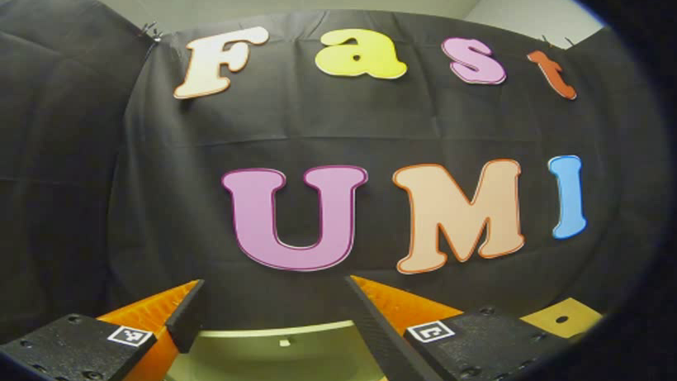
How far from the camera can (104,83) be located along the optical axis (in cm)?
43.2

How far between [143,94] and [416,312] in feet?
2.824

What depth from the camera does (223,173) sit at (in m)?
0.560

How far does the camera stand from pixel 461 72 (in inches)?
22.39

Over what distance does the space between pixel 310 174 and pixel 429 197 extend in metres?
0.264

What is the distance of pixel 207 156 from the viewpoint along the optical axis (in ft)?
1.846

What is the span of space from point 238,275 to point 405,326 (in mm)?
575

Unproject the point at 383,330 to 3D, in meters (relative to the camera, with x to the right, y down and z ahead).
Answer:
(0.021, 0.062, 0.089)

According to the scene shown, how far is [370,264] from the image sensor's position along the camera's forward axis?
551 mm

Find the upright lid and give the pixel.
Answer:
[281,364]

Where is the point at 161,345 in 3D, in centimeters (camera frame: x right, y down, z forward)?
(-6.1, 7.0, 6.5)

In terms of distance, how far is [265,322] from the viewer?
0.573 meters

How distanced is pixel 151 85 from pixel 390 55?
0.700 m

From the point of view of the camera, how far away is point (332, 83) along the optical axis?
0.563m

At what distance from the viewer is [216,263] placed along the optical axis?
57.1 cm
